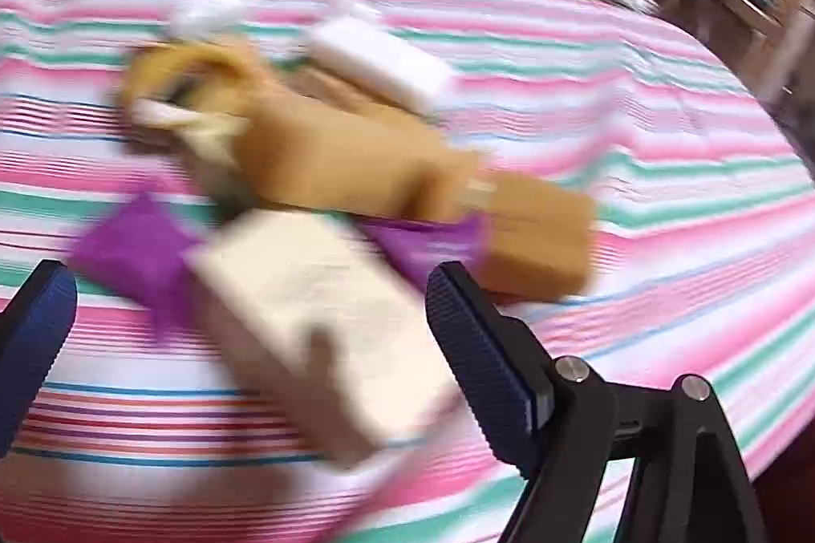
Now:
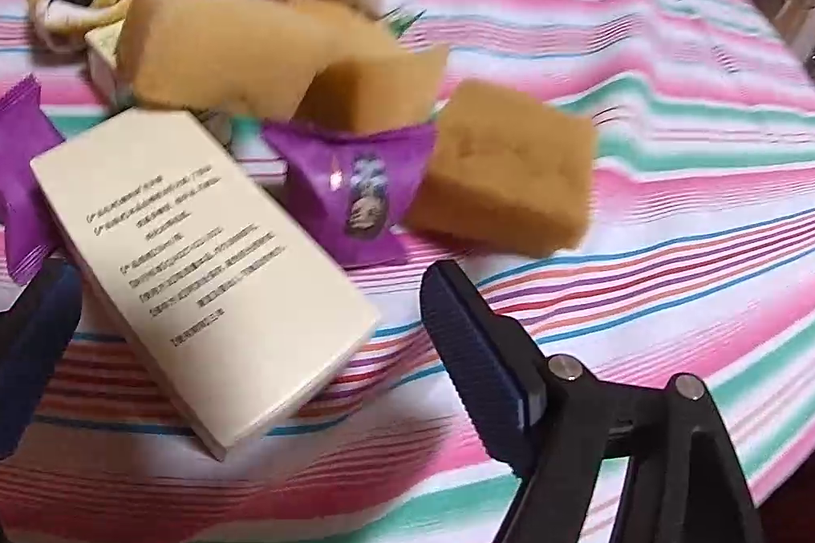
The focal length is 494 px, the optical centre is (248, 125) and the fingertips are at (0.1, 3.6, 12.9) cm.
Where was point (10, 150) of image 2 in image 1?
[151, 242]
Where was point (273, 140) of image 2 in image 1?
[369, 231]
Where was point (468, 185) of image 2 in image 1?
[507, 254]
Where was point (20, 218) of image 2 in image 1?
[167, 302]
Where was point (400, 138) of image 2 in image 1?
[463, 223]
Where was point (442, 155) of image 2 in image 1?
[487, 232]
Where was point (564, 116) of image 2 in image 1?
[569, 192]
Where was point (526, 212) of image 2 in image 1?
[545, 270]
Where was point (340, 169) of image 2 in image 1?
[428, 251]
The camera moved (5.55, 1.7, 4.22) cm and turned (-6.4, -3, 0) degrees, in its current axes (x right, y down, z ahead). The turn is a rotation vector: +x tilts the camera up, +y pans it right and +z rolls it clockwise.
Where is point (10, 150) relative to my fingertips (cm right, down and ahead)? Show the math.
Same point in image 1: (151, 242)
Lens distortion: too large to triangulate
Estimated depth ≈ 16.4 cm
Right of the camera ≈ -8.6 cm
Down from the camera ≈ 0.9 cm
From the fingertips = (right, down, depth) - fingertips = (-8.6, 0.9, 16.4) - (0.1, 3.6, 12.9) = (-8.7, -2.7, 3.5) cm
If I closed now, would that point be between the fingertips? no
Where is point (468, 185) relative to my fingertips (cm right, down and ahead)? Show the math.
Same point in image 1: (507, 254)
Lens distortion: too large to triangulate
Estimated depth ≈ 15.6 cm
Right of the camera ≈ 7.5 cm
Down from the camera ≈ 2.1 cm
From the fingertips = (right, down, depth) - fingertips = (7.5, 2.1, 15.6) - (0.1, 3.6, 12.9) = (7.4, -1.5, 2.7) cm
If I closed now, would that point be between the fingertips? no
